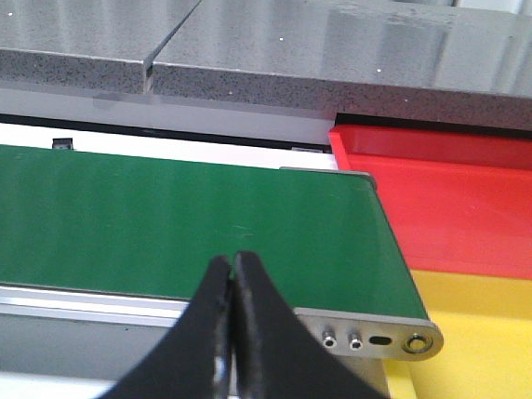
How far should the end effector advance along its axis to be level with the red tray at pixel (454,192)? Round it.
0.36 metres.
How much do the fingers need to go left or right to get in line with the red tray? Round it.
Right: 0.23 metres.
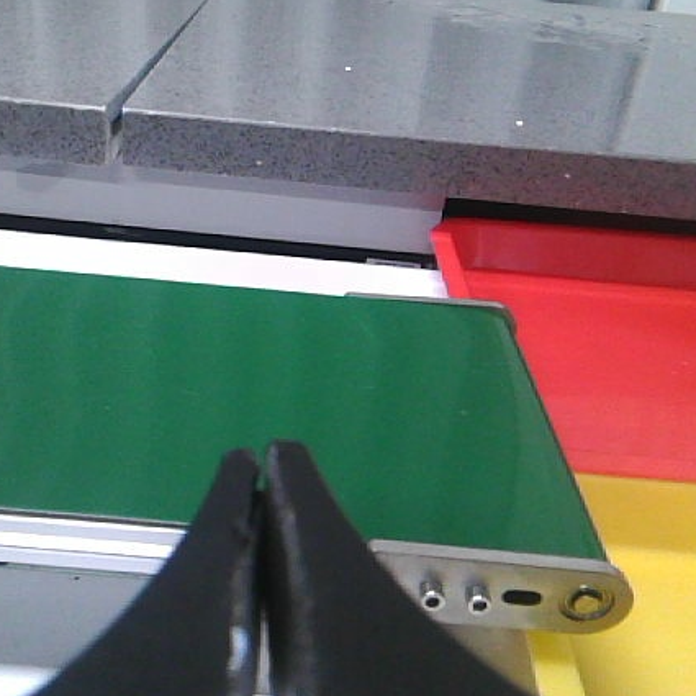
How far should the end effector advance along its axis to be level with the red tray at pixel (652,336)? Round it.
0.36 metres.
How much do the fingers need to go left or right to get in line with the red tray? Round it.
Right: 0.23 metres.
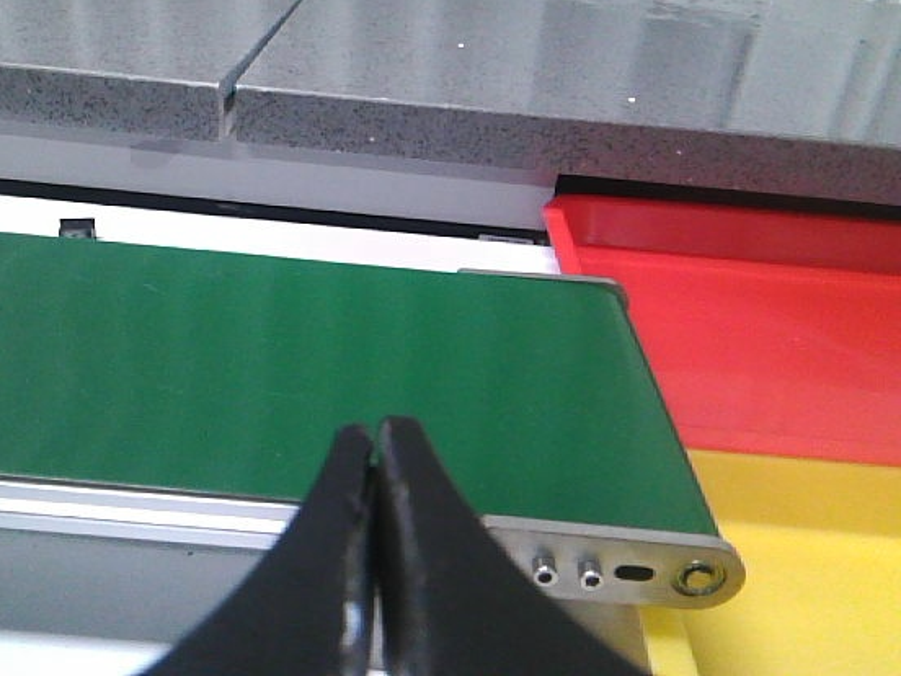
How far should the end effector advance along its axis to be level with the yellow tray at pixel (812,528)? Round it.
0.18 metres.
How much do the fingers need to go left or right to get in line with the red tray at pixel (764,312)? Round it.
Right: 0.23 metres.
